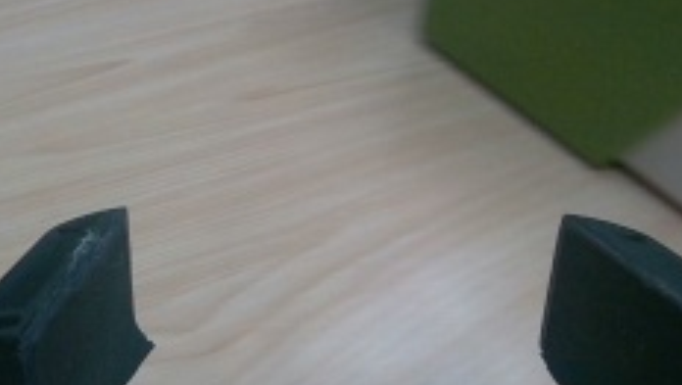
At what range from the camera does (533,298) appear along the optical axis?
0.722 feet

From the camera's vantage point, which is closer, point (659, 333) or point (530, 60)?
point (659, 333)

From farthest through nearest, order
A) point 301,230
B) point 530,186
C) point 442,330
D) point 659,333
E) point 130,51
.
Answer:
point 130,51
point 530,186
point 301,230
point 442,330
point 659,333

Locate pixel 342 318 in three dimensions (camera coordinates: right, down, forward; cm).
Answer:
(0.0, 4.1, 20.5)

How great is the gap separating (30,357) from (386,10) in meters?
0.327

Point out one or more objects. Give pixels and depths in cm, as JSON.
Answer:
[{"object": "green lid", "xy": [604, 4], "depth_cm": 24.7}]

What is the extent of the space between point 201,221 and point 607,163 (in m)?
0.163

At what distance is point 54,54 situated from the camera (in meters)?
0.307

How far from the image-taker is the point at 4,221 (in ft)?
0.728

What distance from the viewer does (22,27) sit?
324mm

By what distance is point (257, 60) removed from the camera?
1.036 ft

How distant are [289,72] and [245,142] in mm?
59

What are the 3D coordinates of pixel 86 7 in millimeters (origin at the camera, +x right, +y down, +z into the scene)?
(-139, -101, 344)

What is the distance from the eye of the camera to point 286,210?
0.786 ft

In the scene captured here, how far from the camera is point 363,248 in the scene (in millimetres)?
229

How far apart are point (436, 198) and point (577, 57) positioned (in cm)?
7.9

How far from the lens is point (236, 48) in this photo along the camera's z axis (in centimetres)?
32.2

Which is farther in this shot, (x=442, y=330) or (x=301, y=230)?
(x=301, y=230)
